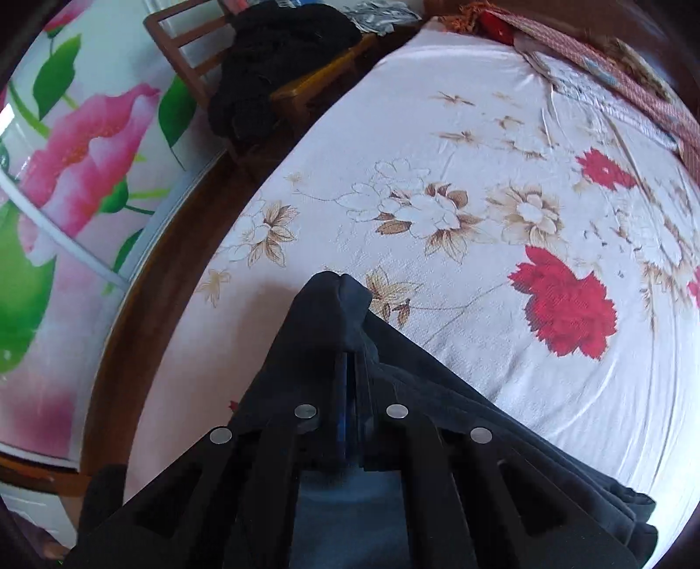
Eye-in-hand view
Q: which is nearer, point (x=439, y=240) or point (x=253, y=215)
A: point (x=439, y=240)
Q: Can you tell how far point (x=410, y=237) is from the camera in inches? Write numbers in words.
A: eight inches
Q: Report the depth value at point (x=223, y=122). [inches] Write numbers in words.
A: twenty-two inches
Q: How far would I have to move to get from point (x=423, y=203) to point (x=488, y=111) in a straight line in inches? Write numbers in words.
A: nine inches
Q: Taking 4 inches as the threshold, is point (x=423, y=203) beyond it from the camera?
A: yes
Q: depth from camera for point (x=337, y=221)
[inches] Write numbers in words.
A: eight inches
